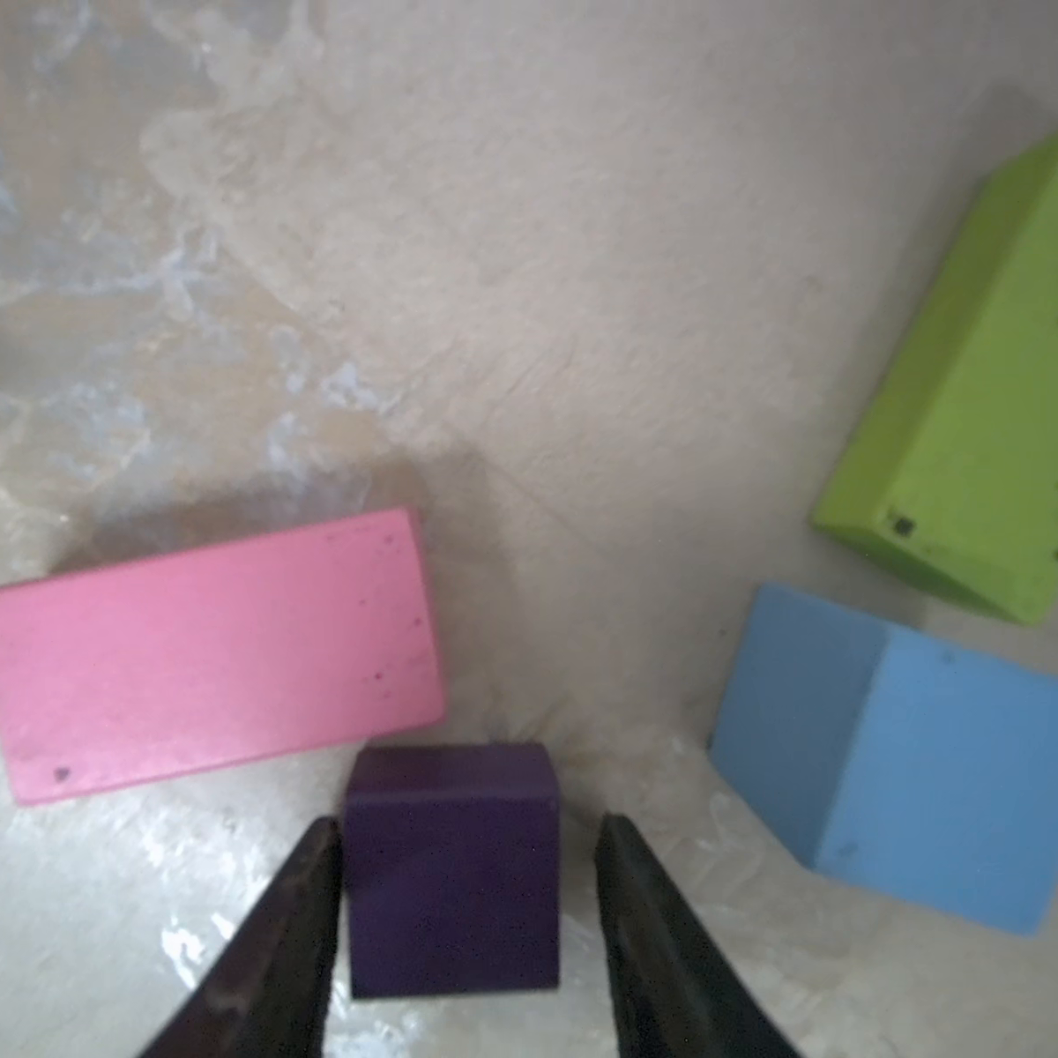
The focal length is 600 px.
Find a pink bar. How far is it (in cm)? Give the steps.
Position in the image: (257, 648)
Opposite edges: (190, 551), (232, 764)
Span in the image = sqrt((232 - 190)^2 + (764 - 551)^2) = 217 px
Actual span ≈ 2.8 cm
Depth = focal length * actual span / span in the image = 600 * 2.8 / 217 = 7.7 cm
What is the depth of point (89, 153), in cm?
9.2
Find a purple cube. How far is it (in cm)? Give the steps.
Position in the image: (450, 813)
Opposite edges: (344, 873), (558, 868)
Span in the image = sqrt((558 - 344)^2 + (873 - 868)^2) = 214 px
Actual span ≈ 3.0 cm
Depth = focal length * actual span / span in the image = 600 * 3.0 / 214 = 8.4 cm
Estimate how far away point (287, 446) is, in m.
0.096
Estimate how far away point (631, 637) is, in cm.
10.0
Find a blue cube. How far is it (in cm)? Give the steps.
Position in the image: (915, 758)
Opposite edges: (861, 885), (943, 641)
Span in the image = sqrt((943 - 861)^2 + (885 - 641)^2) = 257 px
Actual span ≈ 2.9 cm
Depth = focal length * actual span / span in the image = 600 * 2.9 / 257 = 6.8 cm
